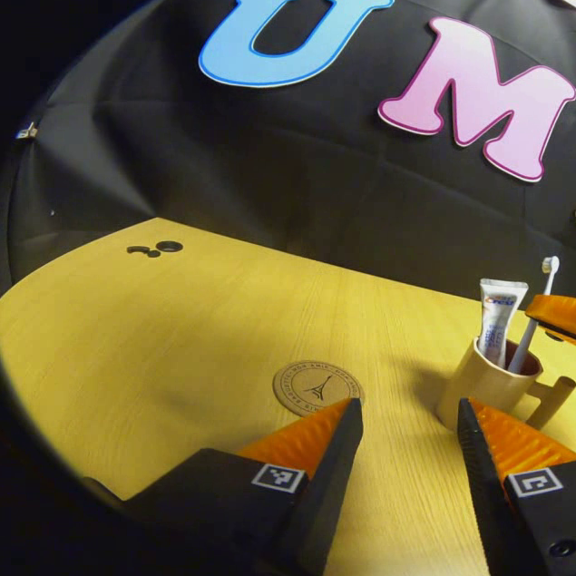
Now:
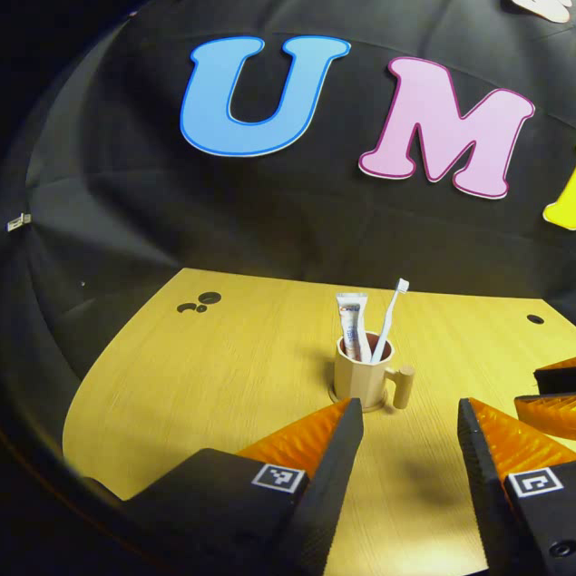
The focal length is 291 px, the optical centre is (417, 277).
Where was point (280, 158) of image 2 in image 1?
[293, 96]
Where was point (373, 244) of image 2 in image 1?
[377, 214]
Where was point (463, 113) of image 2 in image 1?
[502, 80]
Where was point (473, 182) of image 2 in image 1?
[506, 157]
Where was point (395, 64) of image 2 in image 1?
[437, 22]
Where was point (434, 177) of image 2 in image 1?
[462, 140]
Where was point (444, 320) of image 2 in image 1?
[451, 319]
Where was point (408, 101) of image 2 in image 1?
[445, 57]
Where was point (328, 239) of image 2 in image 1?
[324, 200]
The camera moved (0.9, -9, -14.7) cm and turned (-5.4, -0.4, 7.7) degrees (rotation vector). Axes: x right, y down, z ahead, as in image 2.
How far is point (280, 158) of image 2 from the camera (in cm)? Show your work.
In image 1: (293, 96)
Lens distortion: too large to triangulate
Depth by eye ≈ 49.5 cm
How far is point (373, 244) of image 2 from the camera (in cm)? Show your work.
In image 1: (377, 214)
Lens distortion: too large to triangulate
Depth by eye ≈ 68.5 cm
